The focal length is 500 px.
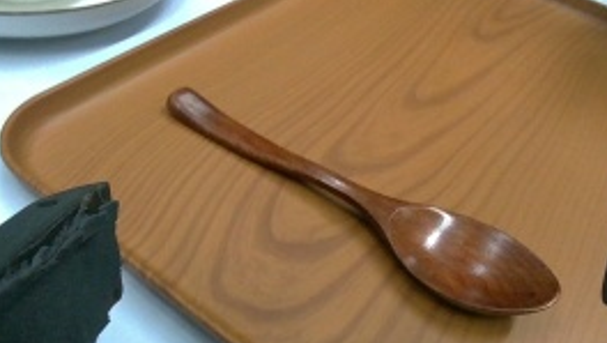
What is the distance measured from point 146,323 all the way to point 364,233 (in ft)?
0.30

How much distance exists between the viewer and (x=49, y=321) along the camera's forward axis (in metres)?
0.07

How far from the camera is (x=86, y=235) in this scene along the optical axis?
78mm

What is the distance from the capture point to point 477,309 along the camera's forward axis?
177mm

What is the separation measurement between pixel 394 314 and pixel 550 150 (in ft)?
0.46

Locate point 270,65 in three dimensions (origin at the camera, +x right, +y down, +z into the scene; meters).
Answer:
(-0.018, -0.058, 0.279)

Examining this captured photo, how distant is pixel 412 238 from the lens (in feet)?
0.63

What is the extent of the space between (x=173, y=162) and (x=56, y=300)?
15.1 centimetres

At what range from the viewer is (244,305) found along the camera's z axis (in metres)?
0.17

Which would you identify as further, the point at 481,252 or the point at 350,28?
the point at 350,28

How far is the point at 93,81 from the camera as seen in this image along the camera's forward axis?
0.24 meters

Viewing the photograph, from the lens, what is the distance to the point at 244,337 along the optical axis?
0.547 feet

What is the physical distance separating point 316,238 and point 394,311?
0.04 metres

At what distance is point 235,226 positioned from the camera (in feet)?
0.65

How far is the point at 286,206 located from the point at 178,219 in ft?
0.14

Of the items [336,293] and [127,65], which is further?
[127,65]

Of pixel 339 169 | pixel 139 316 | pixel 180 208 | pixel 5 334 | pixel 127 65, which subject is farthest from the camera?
pixel 127 65

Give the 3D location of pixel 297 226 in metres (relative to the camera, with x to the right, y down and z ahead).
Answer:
(-0.002, 0.023, 0.203)

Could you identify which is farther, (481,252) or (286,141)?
(286,141)

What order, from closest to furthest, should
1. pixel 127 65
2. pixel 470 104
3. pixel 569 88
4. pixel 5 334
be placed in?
1. pixel 5 334
2. pixel 127 65
3. pixel 470 104
4. pixel 569 88

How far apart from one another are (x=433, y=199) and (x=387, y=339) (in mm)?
75

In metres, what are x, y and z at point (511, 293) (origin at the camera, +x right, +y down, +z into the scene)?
(0.075, 0.044, 0.177)

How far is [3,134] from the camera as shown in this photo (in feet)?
0.67
